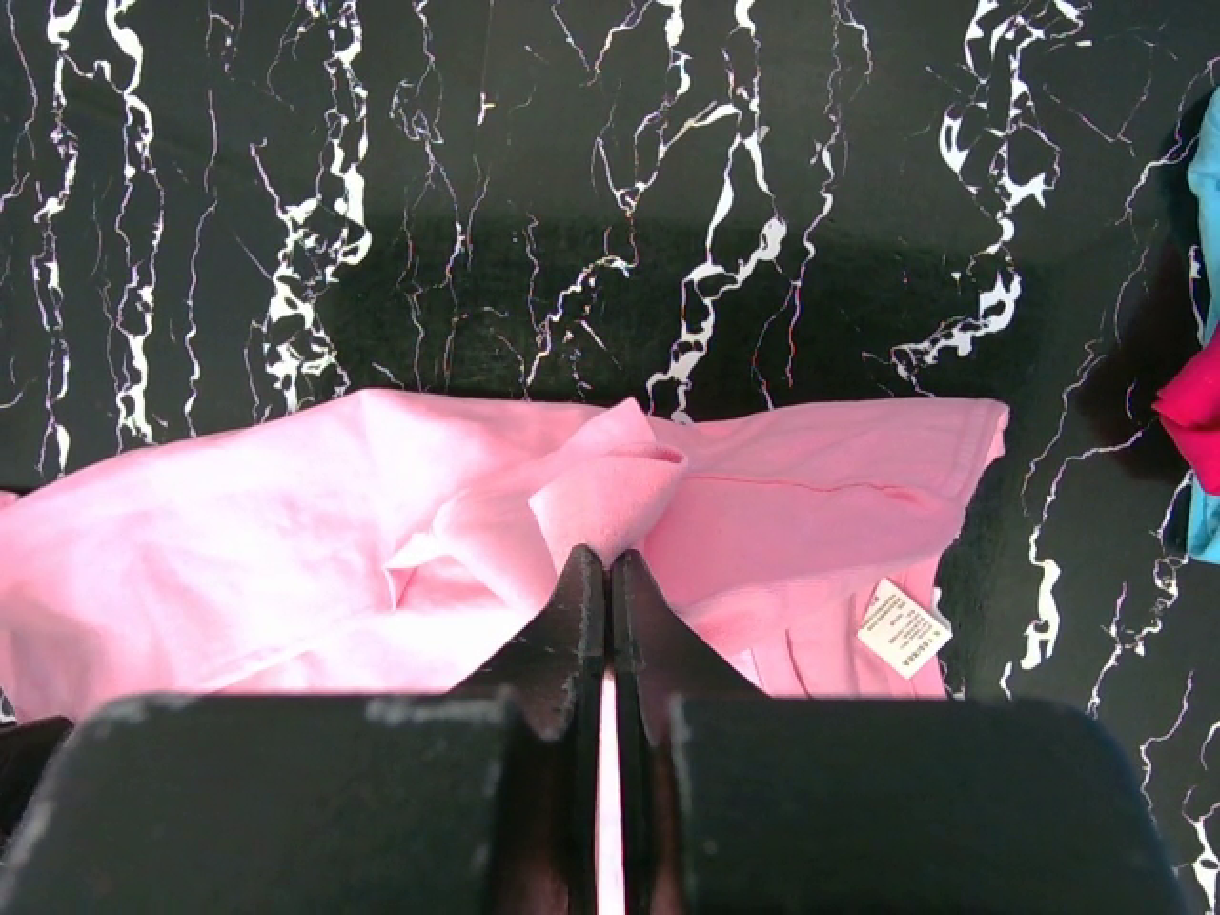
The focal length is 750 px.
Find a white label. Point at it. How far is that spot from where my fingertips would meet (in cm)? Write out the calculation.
Where the fingertips would meet: at (608, 563), depth ≈ 14.9 cm
White label: at (900, 630), depth ≈ 35.3 cm
Ahead = object depth - fingertip depth = 35.3 - 14.9 = 20.4 cm
Right of the fingertips ≈ 13.6 cm
Down from the fingertips ≈ 5.9 cm
Total distance = √(ahead² + right² + down²) = √(20.4² + 13.6² + 5.9²) = 25.2 cm
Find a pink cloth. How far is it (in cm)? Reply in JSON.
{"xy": [366, 542], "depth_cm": 40.8}
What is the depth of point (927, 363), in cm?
34.3
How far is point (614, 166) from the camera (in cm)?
36.4
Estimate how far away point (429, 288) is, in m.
0.388
